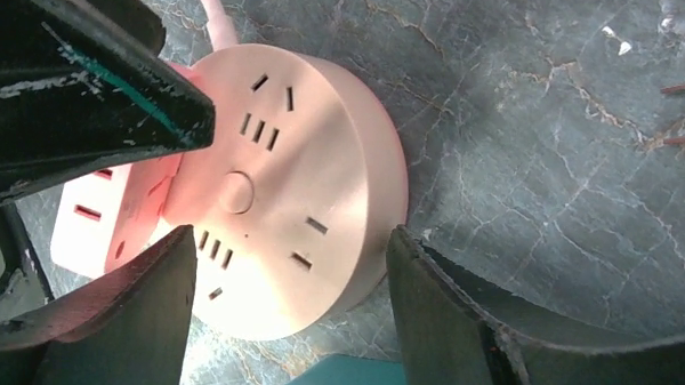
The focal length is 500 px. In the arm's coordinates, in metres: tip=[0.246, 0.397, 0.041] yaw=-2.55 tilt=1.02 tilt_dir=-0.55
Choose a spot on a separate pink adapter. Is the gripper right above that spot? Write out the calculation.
Separate pink adapter: at (290, 193)
Going straight down, the gripper lands at: (291, 234)
Offset right in the picture ≈ 0.000 m
Offset up in the picture ≈ 0.012 m
Picture right, in the arm's axes = (cos(yaw), sin(yaw)) = (cos(-2.55), sin(-2.55)) = (-0.830, -0.558)
Picture up, in the arm's axes = (-sin(yaw), cos(yaw)) = (0.558, -0.830)
Move = offset right × picture right + offset up × picture up = 0.000 × (-0.830, -0.558) + 0.012 × (0.558, -0.830) = (0.007, -0.010) m
Target = tip + move = (0.246, 0.397) + (0.007, -0.010) = (0.253, 0.387) m
Length of the move = √(0.007² + (-0.010)²) = 0.012 m
Lined up (within 0.02 m)? 0.012 < 0.02, so yes
